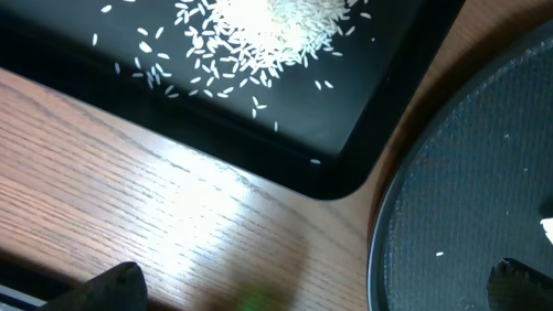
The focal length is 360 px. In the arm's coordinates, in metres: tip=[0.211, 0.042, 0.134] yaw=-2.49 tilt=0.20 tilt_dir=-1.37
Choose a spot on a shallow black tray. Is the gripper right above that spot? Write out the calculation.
Shallow black tray: pixel (34, 19)
Going straight down, the gripper lands at: (297, 143)
Gap right in the image ≈ -0.148 m
Gap up in the image ≈ 0.075 m
Image right, in the arm's axes = (cos(yaw), sin(yaw)) = (cos(-2.49), sin(-2.49)) = (-0.795, -0.606)
Image up, in the arm's axes = (-sin(yaw), cos(yaw)) = (0.606, -0.795)
Move = gap right × image right + gap up × image up = -0.148 × (-0.795, -0.606) + 0.075 × (0.606, -0.795) = (0.163, 0.030) m
Goal = tip + move = (0.211, 0.042) + (0.163, 0.030) = (0.374, 0.072) m
Length of the move = √(0.163² + 0.030²) = 0.166 m
Lined up (within 0.02 m)? 0.166 ≥ 0.02, so no
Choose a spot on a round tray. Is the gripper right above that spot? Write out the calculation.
Round tray: pixel (542, 146)
Going straight down, the gripper lands at: (297, 143)
Gap right in the image ≈ 0.169 m
Gap up in the image ≈ -0.003 m
Image right, in the arm's axes = (cos(yaw), sin(yaw)) = (cos(-2.49), sin(-2.49)) = (-0.795, -0.606)
Image up, in the arm's axes = (-sin(yaw), cos(yaw)) = (0.606, -0.795)
Move = gap right × image right + gap up × image up = 0.169 × (-0.795, -0.606) + (-0.003) × (0.606, -0.795) = (-0.136, -0.100) m
Goal = tip + move = (0.211, 0.042) + (-0.136, -0.100) = (0.075, -0.058) m
Length of the move = √((-0.136)² + (-0.100)²) = 0.169 m
Lined up (within 0.02 m)? 0.169 ≥ 0.02, so no
